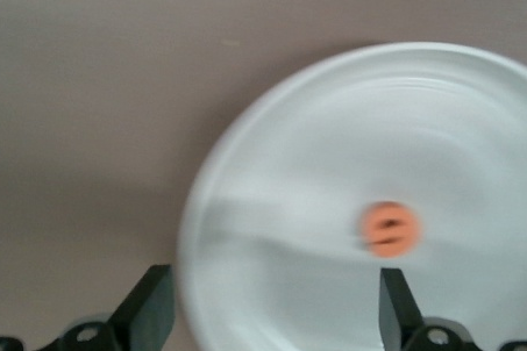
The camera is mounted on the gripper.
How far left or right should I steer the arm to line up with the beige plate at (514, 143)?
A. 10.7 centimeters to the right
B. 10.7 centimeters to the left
A

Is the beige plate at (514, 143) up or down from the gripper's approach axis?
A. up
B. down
A

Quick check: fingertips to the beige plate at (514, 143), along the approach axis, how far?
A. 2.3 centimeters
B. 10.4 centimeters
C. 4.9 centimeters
C

